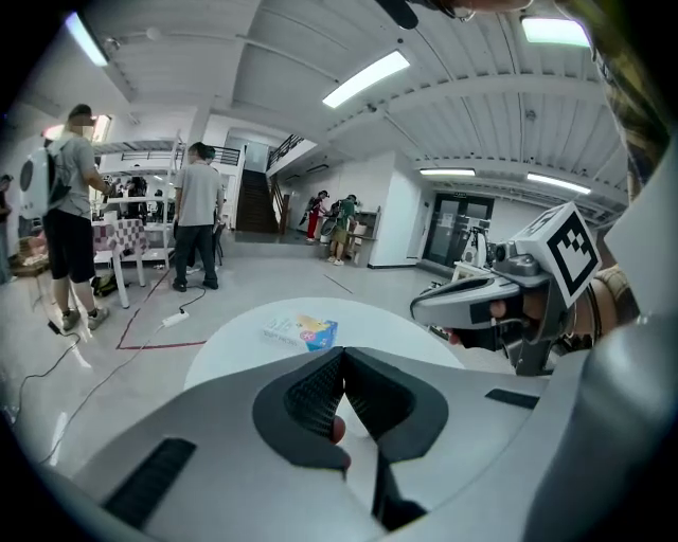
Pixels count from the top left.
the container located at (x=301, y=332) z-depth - 27 cm
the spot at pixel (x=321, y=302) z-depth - 45 cm
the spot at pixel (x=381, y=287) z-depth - 254 cm
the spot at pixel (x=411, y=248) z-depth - 441 cm
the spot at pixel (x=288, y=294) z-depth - 177 cm
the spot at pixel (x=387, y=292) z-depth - 236 cm
